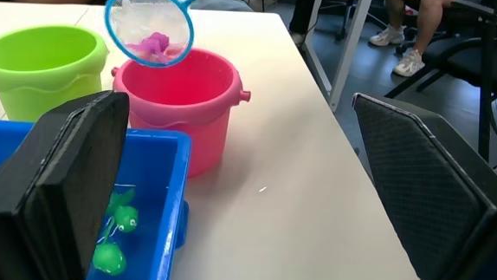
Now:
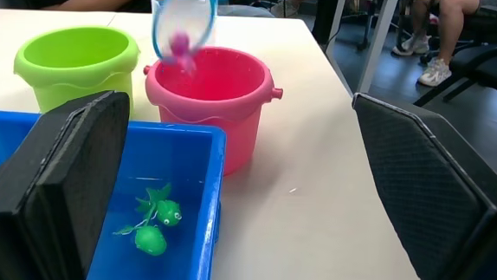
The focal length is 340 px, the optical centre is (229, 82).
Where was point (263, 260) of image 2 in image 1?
[228, 261]
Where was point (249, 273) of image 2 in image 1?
[214, 275]
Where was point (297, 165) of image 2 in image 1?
[265, 164]
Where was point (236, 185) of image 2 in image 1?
[205, 186]
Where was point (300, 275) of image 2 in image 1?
[263, 275]
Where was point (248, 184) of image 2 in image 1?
[217, 185]
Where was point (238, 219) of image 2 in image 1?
[205, 221]
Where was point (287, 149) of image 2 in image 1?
[257, 148]
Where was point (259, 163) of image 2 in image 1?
[228, 163]
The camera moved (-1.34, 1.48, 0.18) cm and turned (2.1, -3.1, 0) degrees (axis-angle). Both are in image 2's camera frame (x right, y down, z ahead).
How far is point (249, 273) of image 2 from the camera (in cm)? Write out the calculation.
In image 1: (214, 275)
Lens distortion: small
With the camera's turn undone = (214, 275) rotated by (-2.1, 3.1, 0) degrees = (232, 292)
Shift in y = 292 - 273 = 19 px
Pixels from centre = 292 - 82 = 210 px
Depth = (focal length * move down - pixels from centre * move ahead) / shift = (340 * 1.48 - 210 * 0.18) / 19 = (503.2 - 37.8) / 19 = 465.4 / 19 = 24.5 cm
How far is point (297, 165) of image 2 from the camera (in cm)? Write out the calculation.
In image 1: (265, 164)
Lens distortion: small
With the camera's turn undone = (265, 164) rotated by (-2.1, 3.1, 0) degrees = (284, 178)
Shift in x = 284 - 297 = -13 px
Pixels from centre = 284 - 229 = 55 px
Depth = (focal length * move right - pixels from centre * move ahead) / shift = (340 * (-1.34) - 55 * 0.18) / (-13) = (-455.6 - 9.9) / (-13) = -465.5 / (-13) = 35.8 cm
